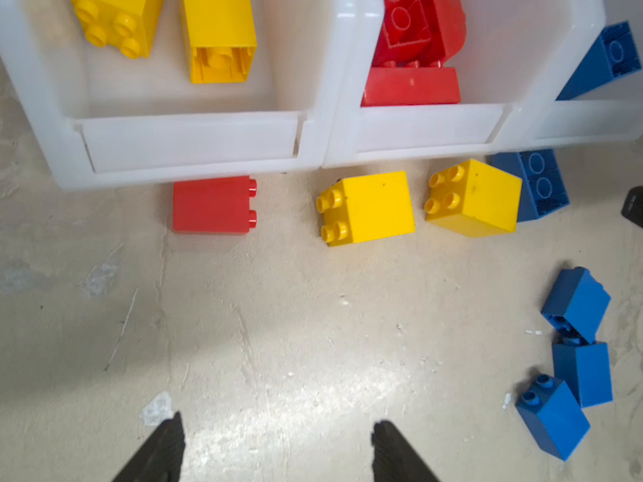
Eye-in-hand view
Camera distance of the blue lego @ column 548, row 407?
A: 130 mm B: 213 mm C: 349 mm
B

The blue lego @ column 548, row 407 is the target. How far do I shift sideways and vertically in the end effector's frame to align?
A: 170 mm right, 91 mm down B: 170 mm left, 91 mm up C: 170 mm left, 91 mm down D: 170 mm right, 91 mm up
A

